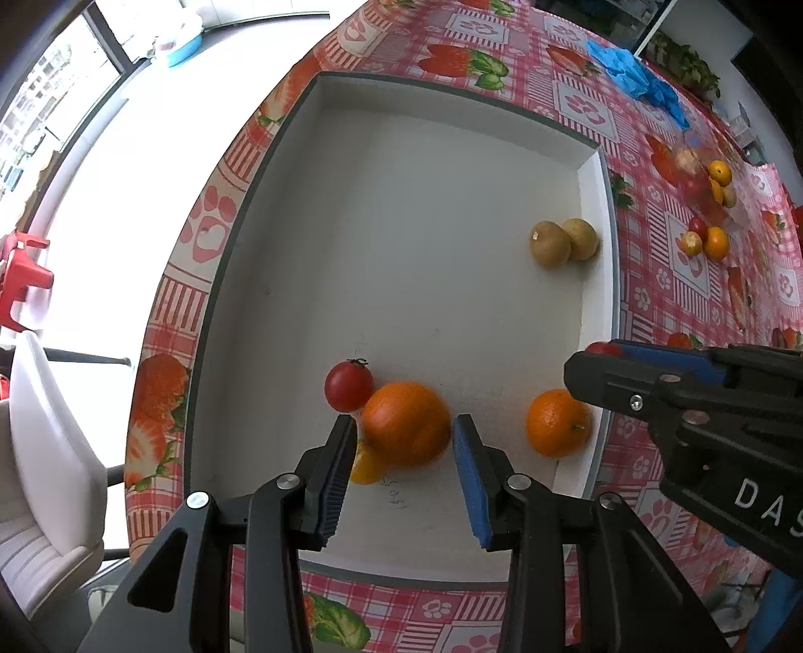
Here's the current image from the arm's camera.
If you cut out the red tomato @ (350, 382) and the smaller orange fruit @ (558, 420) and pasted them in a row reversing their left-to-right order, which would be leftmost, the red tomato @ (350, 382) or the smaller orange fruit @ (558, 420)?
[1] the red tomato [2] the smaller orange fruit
2
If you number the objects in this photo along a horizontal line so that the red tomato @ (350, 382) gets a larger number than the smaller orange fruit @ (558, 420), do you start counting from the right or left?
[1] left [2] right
2
